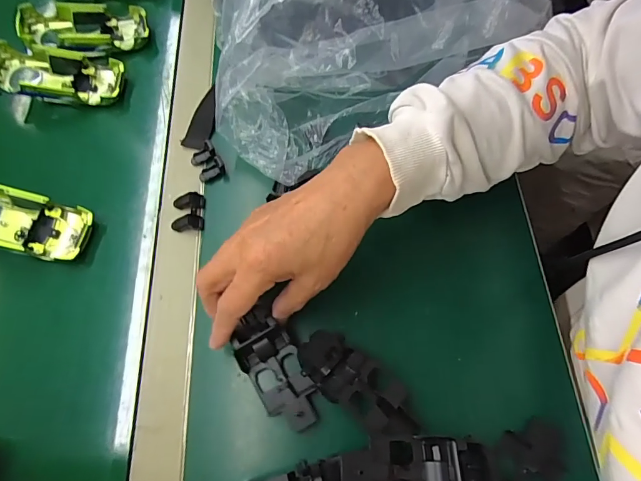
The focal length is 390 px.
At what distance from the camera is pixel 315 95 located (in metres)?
0.396

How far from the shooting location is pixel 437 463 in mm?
253

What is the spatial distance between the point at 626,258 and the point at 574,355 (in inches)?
4.43

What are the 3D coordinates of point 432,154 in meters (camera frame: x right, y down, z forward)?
(0.075, -0.058, 0.263)

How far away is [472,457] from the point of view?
10.42 inches

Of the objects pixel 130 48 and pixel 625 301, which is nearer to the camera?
pixel 625 301

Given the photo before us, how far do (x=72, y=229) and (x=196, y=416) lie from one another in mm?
216

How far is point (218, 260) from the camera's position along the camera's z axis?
0.274 meters

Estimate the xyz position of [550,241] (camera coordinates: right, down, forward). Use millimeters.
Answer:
(563, 2, 958)

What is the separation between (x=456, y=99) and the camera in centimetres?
27.5

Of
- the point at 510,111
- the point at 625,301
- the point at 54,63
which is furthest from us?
the point at 54,63

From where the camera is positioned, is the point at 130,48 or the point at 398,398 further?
the point at 130,48

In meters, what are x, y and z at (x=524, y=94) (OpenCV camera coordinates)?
(0.140, -0.101, 0.269)

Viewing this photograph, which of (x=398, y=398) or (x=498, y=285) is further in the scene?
(x=498, y=285)

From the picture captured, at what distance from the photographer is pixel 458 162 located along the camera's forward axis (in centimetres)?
27.1

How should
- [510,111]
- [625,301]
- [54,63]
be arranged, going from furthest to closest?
[54,63]
[510,111]
[625,301]

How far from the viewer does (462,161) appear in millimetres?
278

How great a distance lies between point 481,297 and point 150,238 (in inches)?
12.52

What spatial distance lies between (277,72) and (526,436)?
0.370 meters

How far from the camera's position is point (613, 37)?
0.806 ft

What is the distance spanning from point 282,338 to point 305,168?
0.151 meters

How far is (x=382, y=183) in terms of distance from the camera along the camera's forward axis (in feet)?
0.843

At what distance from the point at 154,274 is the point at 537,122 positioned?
33.4 cm
